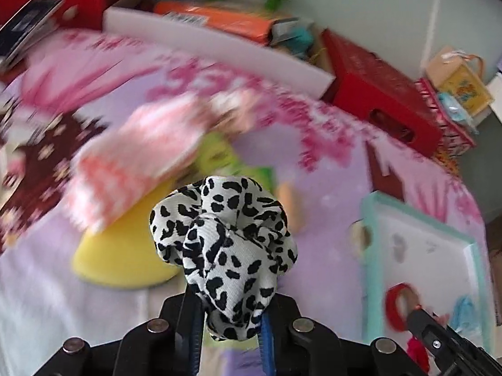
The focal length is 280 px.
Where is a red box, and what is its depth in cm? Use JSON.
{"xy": [372, 91], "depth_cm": 47.8}
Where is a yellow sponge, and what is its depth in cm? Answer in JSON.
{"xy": [119, 256], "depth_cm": 18.7}
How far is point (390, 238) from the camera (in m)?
0.322
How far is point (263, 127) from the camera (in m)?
0.350
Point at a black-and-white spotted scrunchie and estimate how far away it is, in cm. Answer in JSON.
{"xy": [221, 228], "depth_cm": 9.7}
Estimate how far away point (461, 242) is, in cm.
36.4
